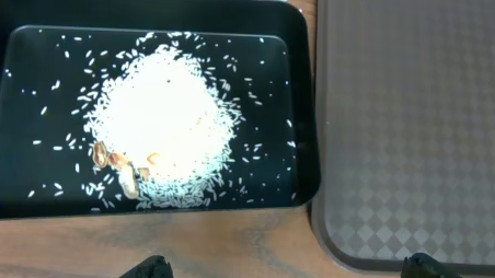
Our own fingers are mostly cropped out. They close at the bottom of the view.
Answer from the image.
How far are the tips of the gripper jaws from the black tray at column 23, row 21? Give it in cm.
I estimate 34.7 centimetres.
